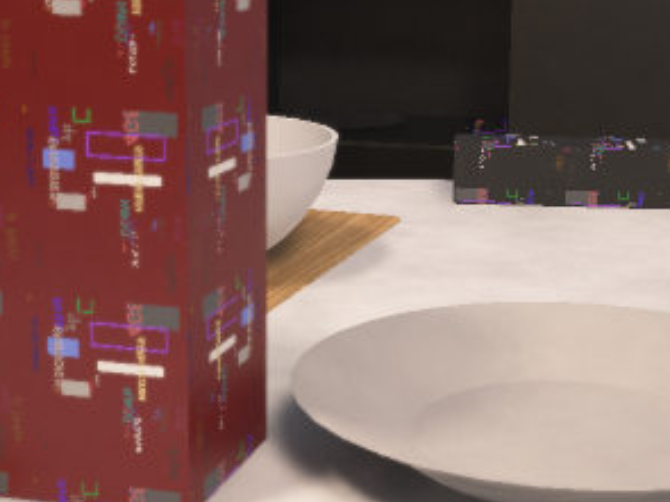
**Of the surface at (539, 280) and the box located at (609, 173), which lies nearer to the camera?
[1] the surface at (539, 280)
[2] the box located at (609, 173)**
[1] the surface at (539, 280)

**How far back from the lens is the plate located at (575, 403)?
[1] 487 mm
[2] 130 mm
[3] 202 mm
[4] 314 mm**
[1] 487 mm

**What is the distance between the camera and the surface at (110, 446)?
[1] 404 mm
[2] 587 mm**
[1] 404 mm

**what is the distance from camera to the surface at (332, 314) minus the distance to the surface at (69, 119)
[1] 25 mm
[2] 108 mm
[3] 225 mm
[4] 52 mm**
[3] 225 mm

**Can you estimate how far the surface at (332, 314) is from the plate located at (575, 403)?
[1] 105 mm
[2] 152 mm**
[2] 152 mm

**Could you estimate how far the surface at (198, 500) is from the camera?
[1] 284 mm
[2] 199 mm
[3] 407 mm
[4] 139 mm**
[3] 407 mm

